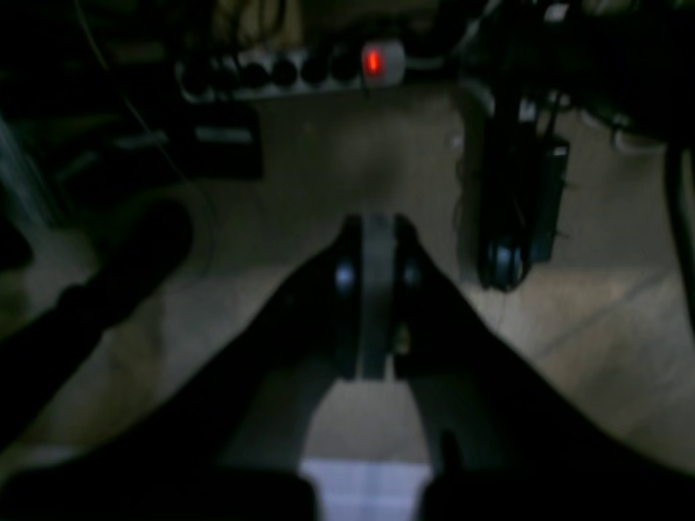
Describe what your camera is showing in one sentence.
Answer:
A dim, blurry view past a dark gripper shows a pale floor or surface with a power strip with a red light, black cables and adapter-like boxes, and a dark rounded object on the left.
Determine whether the spot at (x=590, y=303) or the power strip near (x=292, y=68) is closer to the camera.
Answer:
power strip near (x=292, y=68)
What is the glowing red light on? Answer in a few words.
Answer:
The right end of the power strip
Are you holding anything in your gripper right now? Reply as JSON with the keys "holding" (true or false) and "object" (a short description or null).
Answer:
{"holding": false, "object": null}
